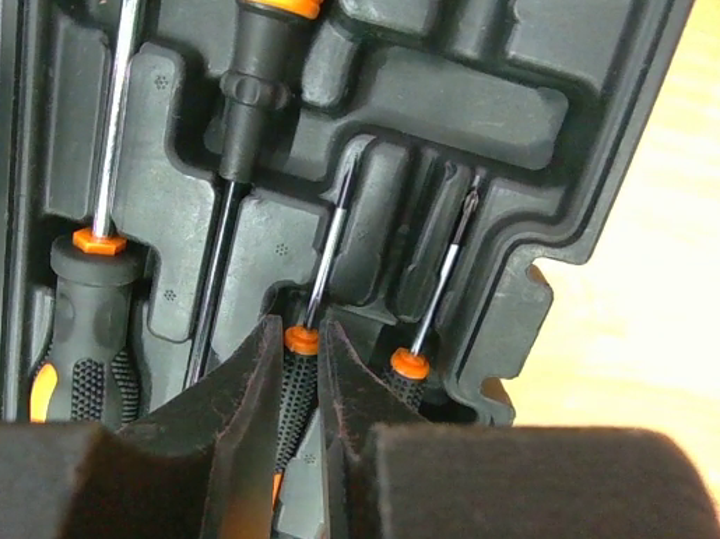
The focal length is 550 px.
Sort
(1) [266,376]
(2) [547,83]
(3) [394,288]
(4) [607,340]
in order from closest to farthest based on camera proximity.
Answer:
(1) [266,376] → (2) [547,83] → (3) [394,288] → (4) [607,340]

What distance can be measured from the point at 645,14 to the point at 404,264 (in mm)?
75

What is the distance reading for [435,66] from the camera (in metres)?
0.131

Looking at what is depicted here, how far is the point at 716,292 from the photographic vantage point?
0.160m

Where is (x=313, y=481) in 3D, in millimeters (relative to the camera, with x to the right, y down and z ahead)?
(-14, 62, 159)

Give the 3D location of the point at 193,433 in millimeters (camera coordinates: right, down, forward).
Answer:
(-23, 22, 73)

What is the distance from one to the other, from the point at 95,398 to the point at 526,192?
0.132 meters

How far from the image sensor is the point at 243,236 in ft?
0.468

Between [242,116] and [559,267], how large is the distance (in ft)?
0.326

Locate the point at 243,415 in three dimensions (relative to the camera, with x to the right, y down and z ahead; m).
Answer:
(-0.018, 0.022, 0.083)

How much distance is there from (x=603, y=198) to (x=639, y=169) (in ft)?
0.119

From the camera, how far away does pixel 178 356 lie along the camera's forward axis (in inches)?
6.39

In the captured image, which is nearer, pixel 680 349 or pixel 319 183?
pixel 319 183

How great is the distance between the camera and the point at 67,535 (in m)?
0.031

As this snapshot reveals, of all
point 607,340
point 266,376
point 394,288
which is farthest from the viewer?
point 607,340

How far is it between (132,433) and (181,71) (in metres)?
0.094

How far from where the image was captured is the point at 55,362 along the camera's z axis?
0.501 feet

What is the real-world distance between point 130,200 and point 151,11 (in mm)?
49

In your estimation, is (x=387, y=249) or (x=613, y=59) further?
(x=387, y=249)

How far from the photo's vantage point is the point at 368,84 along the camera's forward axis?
0.443ft

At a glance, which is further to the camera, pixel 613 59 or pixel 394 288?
pixel 394 288

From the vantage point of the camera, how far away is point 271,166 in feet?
0.475

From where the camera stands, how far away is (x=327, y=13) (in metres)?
0.129
